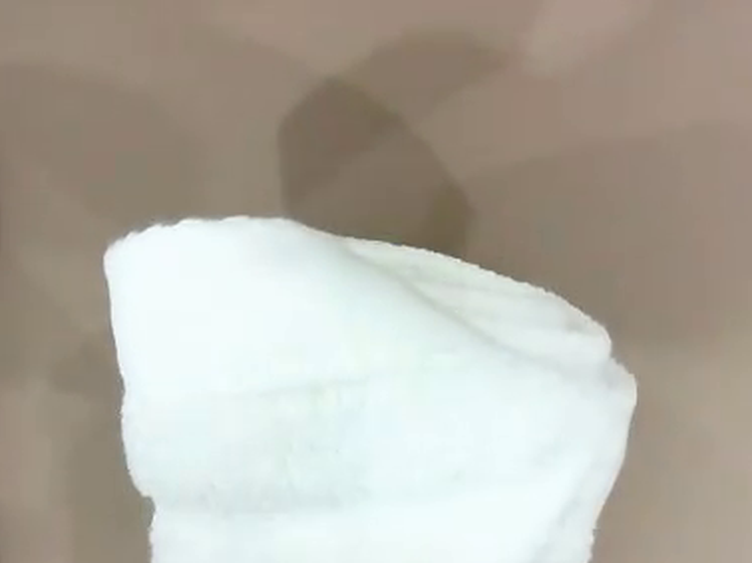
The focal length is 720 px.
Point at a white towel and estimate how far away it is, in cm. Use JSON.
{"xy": [376, 432], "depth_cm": 8.4}
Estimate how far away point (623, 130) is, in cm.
14.6
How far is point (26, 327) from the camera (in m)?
0.18
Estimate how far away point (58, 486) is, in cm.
19.3
